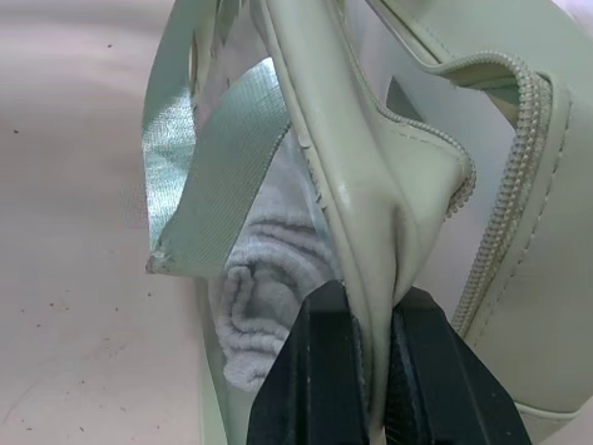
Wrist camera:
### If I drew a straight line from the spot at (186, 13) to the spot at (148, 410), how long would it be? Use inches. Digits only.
6.2

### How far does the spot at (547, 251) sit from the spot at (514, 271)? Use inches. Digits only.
0.3

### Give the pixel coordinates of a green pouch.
(571, 232)

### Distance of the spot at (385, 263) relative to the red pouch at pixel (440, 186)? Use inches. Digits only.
Not found

